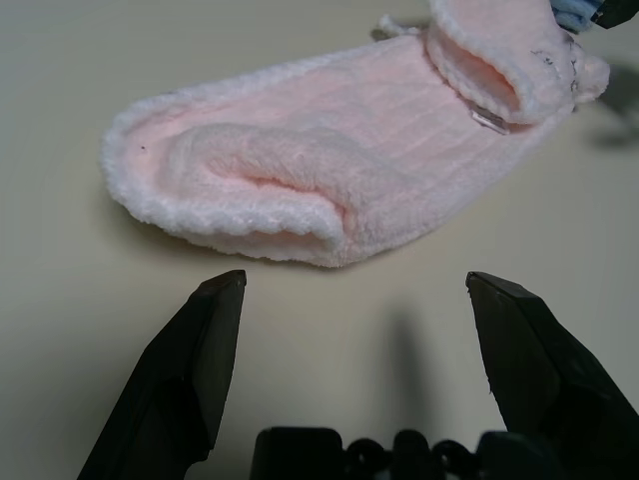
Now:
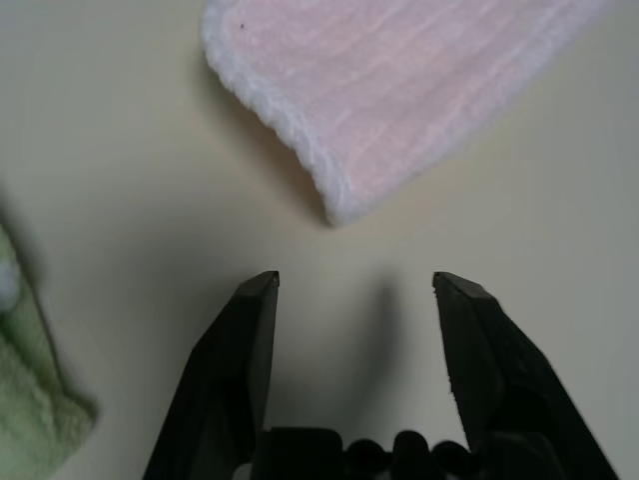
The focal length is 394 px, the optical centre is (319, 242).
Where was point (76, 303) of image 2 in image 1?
out of view
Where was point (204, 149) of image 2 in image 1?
[50, 245]
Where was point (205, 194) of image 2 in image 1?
[28, 297]
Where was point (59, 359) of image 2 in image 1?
out of view
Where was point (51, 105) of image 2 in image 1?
out of view
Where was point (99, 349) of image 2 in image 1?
out of view
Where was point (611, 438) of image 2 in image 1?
out of view
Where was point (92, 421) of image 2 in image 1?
out of view
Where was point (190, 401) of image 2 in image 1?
on the gripper
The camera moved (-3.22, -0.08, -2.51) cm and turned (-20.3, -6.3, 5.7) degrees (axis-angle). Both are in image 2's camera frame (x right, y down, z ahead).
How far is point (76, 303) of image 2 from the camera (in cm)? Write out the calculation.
Same point in image 1: out of view, so can't triangulate
Estimated depth ≈ 14.1 cm
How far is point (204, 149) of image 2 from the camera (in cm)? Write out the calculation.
Same point in image 1: (50, 245)
Lens distortion: small
Without the rotation = (50, 245) rotated by (20.3, 6.3, -5.7) degrees = (93, 130)
Shift in x = 93 - 204 = -111 px
Pixels from centre = 93 - 319 = -226 px
Depth = (focal length * move right - pixels from centre * move ahead) / shift = (394 * (-3.22) - (-226) * (-2.51)) / (-111) = (-1268.68 - 567.26) / (-111) = -1835.94 / (-111) = 16.5 cm
